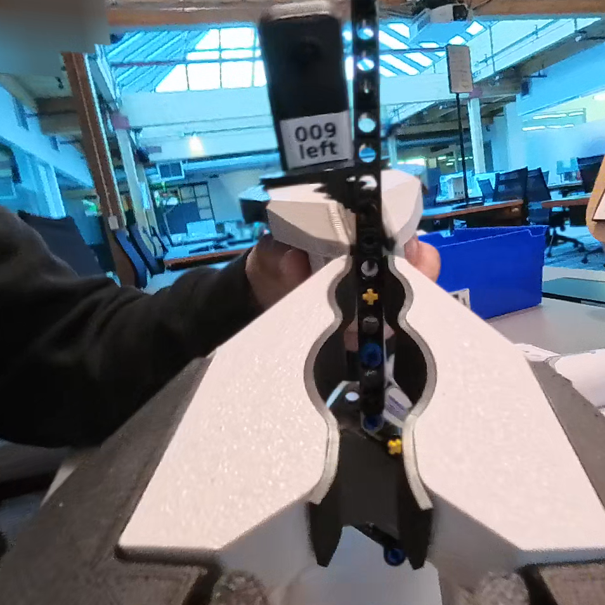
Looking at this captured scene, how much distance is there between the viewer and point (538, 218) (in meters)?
4.698

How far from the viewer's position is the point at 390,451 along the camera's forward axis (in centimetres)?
13.5

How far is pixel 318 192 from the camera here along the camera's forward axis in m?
0.224

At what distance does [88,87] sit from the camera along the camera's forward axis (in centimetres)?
515.1

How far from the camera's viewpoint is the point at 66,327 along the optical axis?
0.415m

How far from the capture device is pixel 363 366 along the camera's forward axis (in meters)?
0.136

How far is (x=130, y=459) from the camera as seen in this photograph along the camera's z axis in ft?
0.258

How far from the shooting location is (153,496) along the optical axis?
2.86 inches

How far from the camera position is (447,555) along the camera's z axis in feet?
0.226
